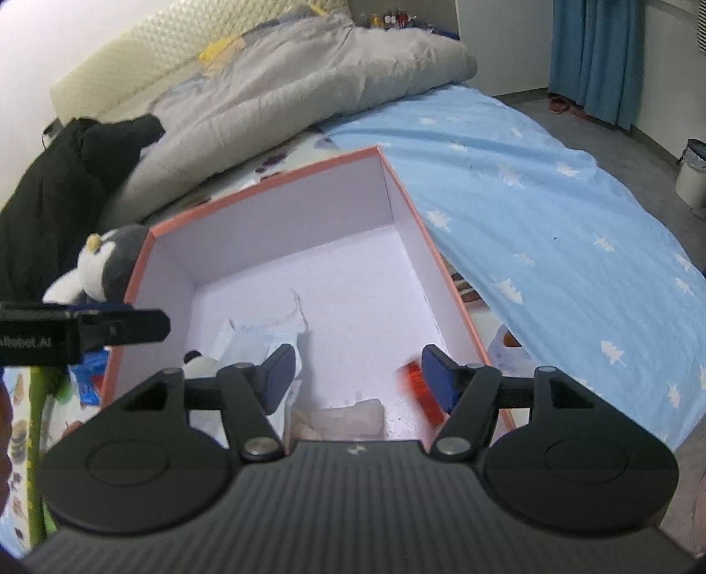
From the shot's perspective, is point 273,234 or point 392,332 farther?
point 273,234

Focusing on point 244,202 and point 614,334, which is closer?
point 614,334

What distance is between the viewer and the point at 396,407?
278 millimetres

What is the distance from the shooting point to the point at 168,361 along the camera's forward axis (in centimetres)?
32.7

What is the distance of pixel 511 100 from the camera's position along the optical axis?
5.418 ft

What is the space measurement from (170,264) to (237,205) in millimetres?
127

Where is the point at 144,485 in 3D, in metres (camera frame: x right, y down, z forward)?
(-0.037, 0.036, 0.038)

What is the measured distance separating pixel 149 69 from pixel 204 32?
367mm

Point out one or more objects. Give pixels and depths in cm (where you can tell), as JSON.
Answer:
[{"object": "grey-and-white penguin plush", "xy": [110, 261], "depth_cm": 38.2}, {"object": "blurred red wrapper", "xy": [417, 389]}, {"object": "blue sheet", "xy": [552, 212], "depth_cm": 38.3}, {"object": "mask", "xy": [256, 340], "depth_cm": 35.9}, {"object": "small panda plush", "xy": [199, 367], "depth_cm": 26.8}]

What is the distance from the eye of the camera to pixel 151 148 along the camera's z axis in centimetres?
55.3

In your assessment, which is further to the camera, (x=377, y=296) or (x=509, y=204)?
(x=509, y=204)

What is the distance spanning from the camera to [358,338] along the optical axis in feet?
1.098

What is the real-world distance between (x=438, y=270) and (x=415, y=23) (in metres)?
1.811

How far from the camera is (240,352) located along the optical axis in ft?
1.145

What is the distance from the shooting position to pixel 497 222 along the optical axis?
0.391m

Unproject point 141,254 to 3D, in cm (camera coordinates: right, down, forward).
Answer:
(-25.9, -2.4, 33.1)

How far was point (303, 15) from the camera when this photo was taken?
41.26 inches

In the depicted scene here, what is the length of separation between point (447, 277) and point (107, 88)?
2.070m
